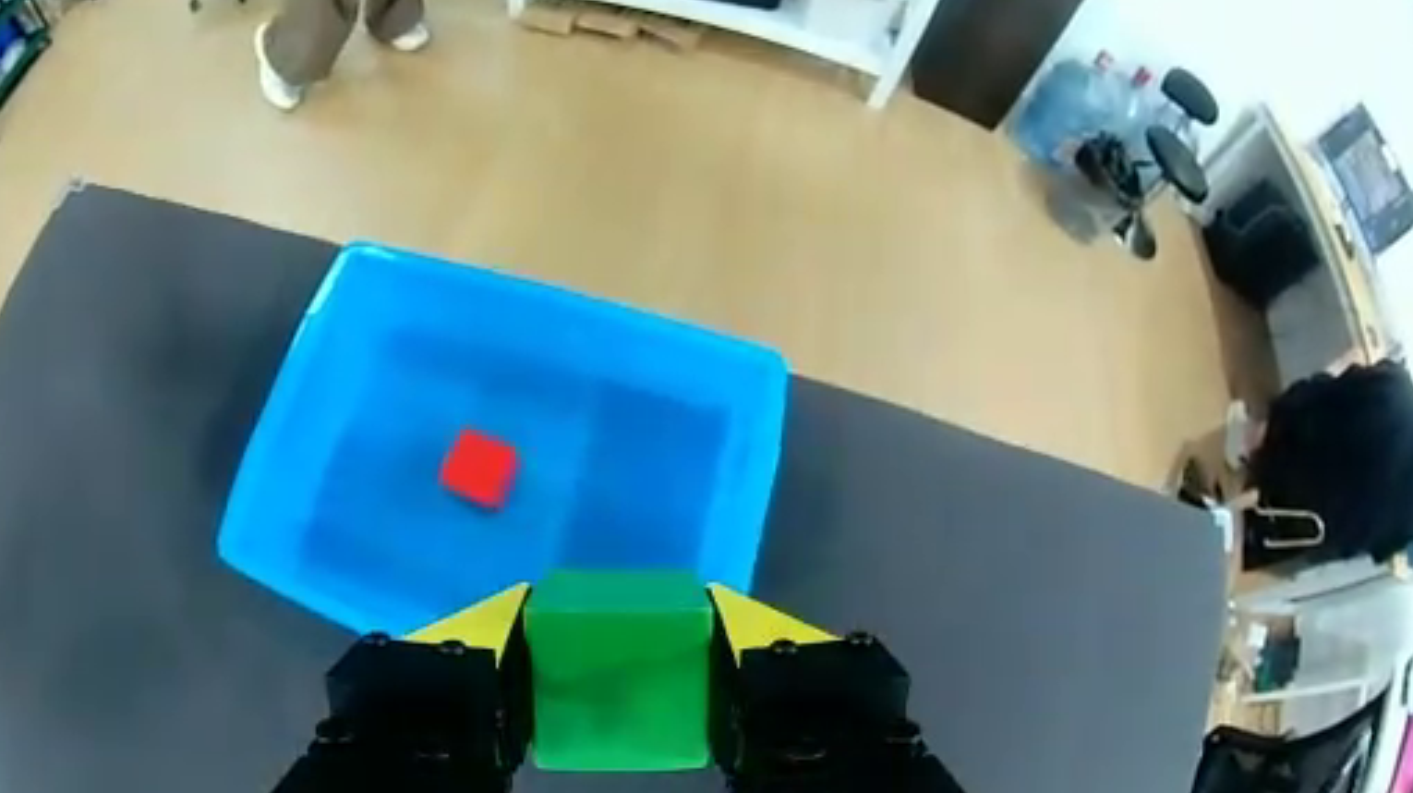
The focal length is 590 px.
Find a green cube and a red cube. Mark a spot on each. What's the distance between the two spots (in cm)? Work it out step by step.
Green cube: at (616, 675), depth ≈ 9.6 cm
Red cube: at (477, 467), depth ≈ 26.9 cm
Offset in the image plane ≈ 7.3 cm
Depth offset = 26.9 - 9.6 = 17.3 cm
Straight-line distance = sqrt(offset in the image plane^2 + depth offset^2) = sqrt(7.3^2 + 17.3^2) = 18.8 cm
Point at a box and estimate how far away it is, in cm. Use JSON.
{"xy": [574, 311], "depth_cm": 26.3}
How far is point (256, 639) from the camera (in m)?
0.254
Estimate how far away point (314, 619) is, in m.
0.264
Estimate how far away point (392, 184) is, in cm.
123.4
